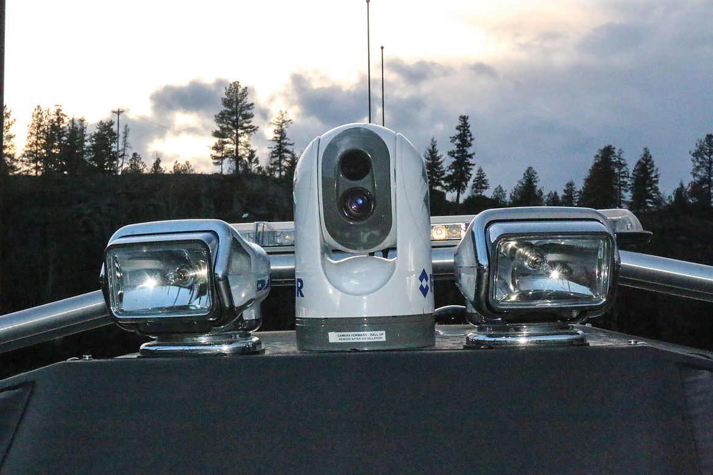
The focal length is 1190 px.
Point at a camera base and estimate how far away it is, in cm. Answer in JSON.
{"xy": [365, 332], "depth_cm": 149.7}
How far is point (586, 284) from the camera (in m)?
1.497
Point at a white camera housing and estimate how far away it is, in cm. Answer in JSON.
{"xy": [362, 243], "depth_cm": 156.1}
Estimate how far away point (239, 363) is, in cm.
136.8
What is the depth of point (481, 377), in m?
1.355
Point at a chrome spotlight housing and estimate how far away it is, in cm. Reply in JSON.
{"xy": [186, 286], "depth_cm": 150.1}
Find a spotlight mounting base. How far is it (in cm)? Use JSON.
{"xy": [203, 345], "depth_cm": 147.0}
